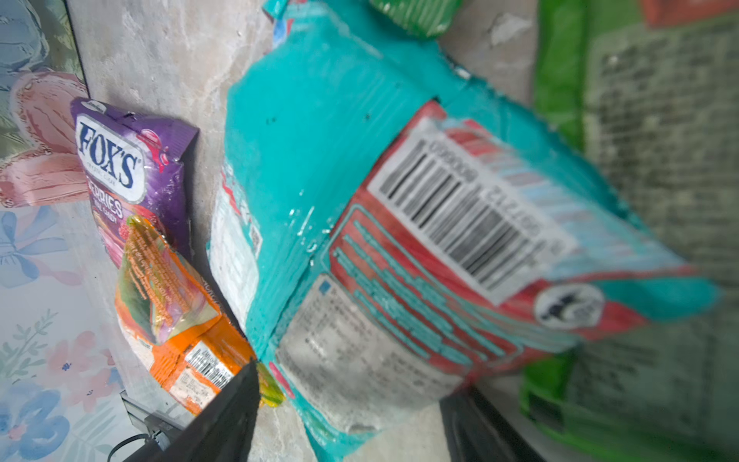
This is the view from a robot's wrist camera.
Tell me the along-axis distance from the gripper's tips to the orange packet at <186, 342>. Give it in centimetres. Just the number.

3.7

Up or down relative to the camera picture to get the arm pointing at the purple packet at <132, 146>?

up

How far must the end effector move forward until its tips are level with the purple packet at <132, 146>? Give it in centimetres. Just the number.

10.3

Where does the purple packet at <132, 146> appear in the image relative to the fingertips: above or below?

above

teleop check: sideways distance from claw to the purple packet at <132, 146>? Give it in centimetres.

left: 13.0

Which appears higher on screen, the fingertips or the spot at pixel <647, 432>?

the fingertips

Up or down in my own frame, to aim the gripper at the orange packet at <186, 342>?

down

